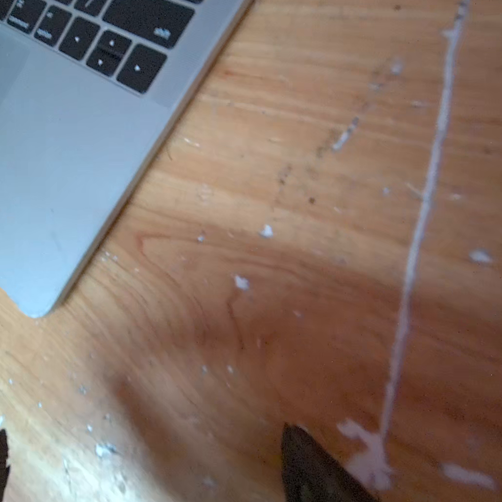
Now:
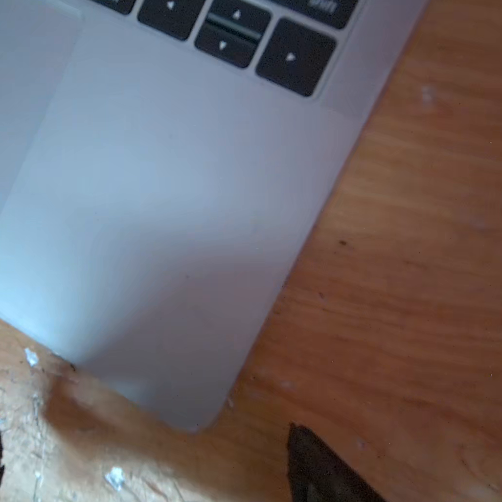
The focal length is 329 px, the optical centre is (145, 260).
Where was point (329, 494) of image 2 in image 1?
on the gripper
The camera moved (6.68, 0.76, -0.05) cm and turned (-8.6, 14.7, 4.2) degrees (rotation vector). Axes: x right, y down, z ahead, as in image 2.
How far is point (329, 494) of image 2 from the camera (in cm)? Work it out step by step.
In image 1: it moves with the camera, so can't triangulate
Estimated depth ≈ 7.7 cm
